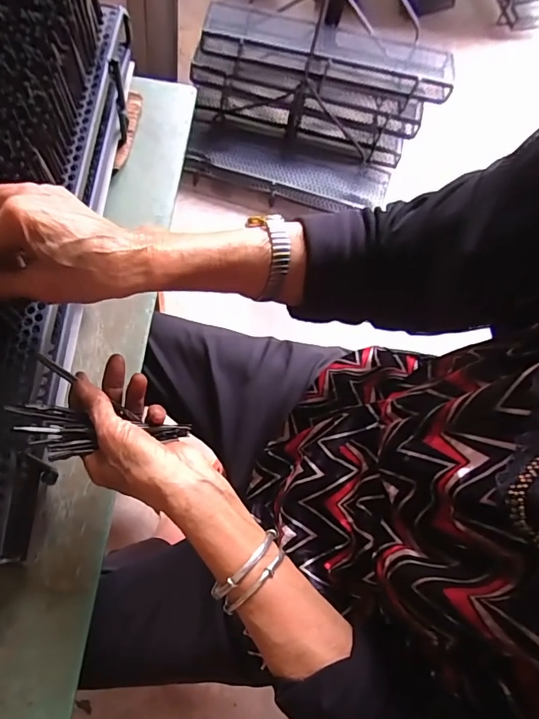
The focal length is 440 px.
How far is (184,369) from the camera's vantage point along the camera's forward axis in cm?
56.8

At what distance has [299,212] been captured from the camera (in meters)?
1.42

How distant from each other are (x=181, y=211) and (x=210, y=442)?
1.01 meters

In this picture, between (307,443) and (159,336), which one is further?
(159,336)

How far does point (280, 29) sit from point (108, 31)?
101.5 cm

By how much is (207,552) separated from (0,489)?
0.18 m

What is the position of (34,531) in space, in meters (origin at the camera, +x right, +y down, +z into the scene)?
(-0.231, 0.168, 0.368)

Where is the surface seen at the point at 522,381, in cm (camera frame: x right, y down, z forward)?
(12.1, 1.8, 24.5)

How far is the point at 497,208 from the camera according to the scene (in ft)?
0.93

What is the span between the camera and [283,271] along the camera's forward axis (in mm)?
391

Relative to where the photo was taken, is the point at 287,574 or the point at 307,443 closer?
the point at 287,574

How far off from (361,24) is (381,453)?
145.4 centimetres

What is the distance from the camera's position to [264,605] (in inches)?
10.33

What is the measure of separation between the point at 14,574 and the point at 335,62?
4.546 ft

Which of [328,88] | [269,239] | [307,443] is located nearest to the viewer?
[269,239]

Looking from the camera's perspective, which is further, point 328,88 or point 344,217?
point 328,88

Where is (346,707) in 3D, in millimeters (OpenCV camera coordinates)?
(50, 219, 239)

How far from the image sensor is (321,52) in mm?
1350

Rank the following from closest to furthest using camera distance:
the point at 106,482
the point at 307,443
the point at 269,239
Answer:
the point at 106,482, the point at 269,239, the point at 307,443

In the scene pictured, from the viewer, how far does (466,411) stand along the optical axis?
27.1 centimetres

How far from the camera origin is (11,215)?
287 mm

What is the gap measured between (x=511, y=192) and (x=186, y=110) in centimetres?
49.8

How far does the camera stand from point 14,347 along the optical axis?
37.2 cm
